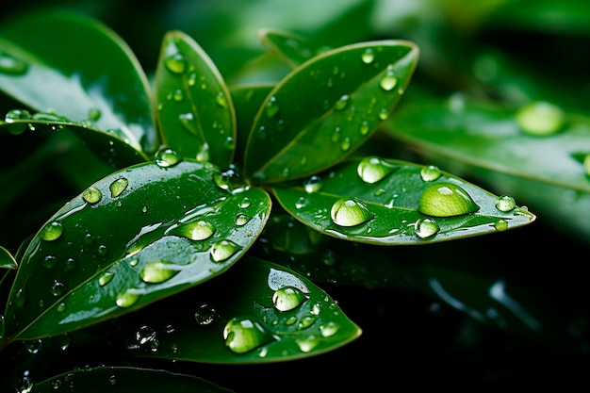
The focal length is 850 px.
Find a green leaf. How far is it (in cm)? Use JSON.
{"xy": [397, 204], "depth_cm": 11.6}
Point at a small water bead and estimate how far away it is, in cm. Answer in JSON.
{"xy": [446, 201], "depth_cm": 11.2}
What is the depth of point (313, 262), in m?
0.125
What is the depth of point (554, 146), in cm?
14.7
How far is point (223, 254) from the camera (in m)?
0.107
